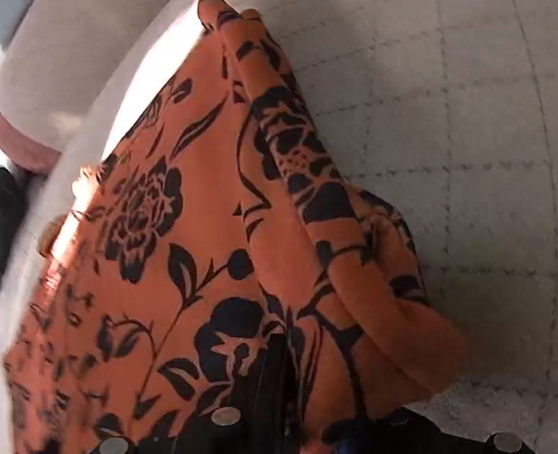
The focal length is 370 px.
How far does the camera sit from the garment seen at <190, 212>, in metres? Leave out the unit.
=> 0.175
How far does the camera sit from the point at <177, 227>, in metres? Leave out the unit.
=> 0.180
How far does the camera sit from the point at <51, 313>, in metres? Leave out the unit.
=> 0.285
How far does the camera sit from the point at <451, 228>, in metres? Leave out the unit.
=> 0.117
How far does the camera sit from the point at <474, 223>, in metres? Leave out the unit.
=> 0.112
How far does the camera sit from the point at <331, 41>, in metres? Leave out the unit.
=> 0.196
